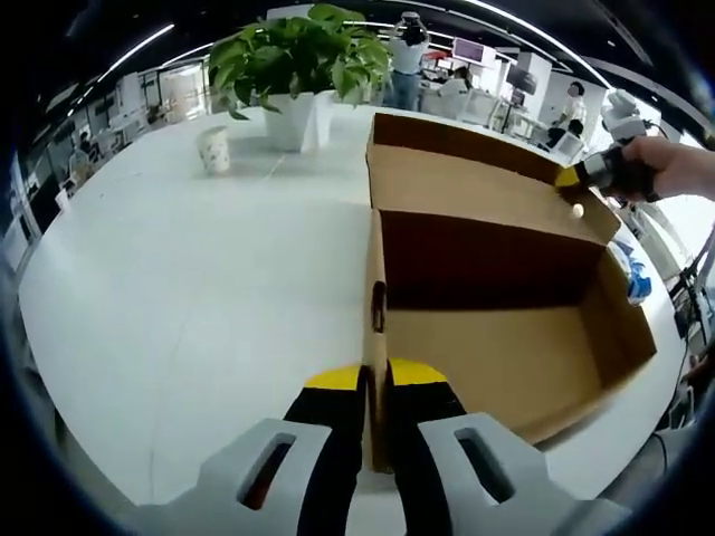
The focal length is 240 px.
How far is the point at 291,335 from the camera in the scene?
0.604ft

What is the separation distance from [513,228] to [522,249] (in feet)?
0.107

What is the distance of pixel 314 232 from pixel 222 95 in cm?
36.9

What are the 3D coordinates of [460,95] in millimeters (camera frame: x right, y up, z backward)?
(994, 1753, -1938)

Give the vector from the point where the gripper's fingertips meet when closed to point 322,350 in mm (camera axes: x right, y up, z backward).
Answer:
(-34, -22, -55)

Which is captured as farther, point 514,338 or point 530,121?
point 530,121

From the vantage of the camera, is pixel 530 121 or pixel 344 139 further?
pixel 530 121

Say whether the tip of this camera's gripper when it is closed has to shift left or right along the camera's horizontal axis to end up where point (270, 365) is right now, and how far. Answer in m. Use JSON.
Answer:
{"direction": "left", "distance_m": 0.074}

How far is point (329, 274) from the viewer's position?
0.763ft

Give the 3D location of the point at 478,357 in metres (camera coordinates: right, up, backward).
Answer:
(0.092, -0.081, -0.170)

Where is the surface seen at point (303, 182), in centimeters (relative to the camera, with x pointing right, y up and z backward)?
(-10.0, 12.1, -34.8)

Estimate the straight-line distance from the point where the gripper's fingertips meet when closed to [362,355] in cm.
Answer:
6.0

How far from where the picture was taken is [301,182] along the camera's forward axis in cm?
34.7

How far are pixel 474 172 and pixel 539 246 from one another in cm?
11.0

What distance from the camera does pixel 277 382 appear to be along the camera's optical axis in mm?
156

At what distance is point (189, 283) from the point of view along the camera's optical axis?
204 millimetres

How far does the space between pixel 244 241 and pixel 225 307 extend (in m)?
0.090

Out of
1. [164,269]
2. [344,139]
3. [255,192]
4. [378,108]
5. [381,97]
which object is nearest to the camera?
[164,269]

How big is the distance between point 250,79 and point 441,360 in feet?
1.579

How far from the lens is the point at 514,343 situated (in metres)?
0.179

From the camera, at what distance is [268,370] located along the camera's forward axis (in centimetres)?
16.1

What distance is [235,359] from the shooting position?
0.162 metres

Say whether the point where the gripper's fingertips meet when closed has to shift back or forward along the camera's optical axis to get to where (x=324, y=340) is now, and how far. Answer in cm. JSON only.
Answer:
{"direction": "forward", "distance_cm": 6.1}

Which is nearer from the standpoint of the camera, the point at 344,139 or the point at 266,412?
the point at 266,412

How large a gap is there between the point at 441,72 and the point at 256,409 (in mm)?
6474

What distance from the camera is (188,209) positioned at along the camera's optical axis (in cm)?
28.9

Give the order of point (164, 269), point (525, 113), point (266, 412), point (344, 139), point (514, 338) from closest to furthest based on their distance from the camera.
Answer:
point (266, 412) → point (514, 338) → point (164, 269) → point (344, 139) → point (525, 113)
